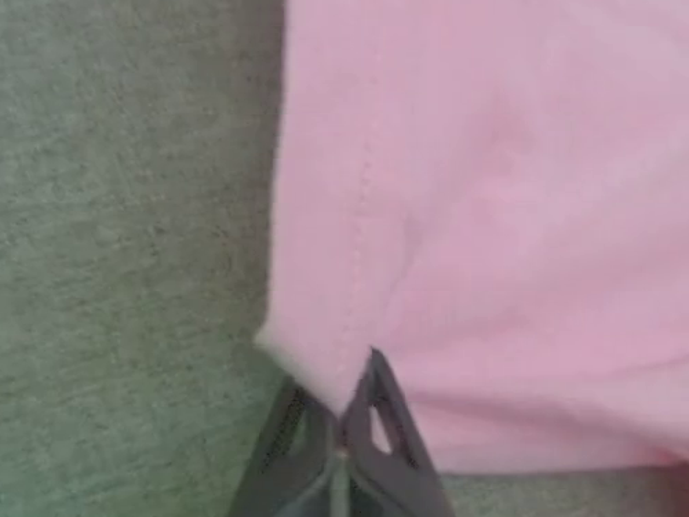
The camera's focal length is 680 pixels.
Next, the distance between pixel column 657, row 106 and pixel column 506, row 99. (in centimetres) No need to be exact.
3 cm

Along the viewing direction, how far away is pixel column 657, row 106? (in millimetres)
125 mm

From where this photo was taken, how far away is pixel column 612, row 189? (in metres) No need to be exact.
0.12 m

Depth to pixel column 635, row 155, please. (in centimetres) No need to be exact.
12 cm

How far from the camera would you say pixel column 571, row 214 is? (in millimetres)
116 mm

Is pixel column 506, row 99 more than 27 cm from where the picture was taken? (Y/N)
N

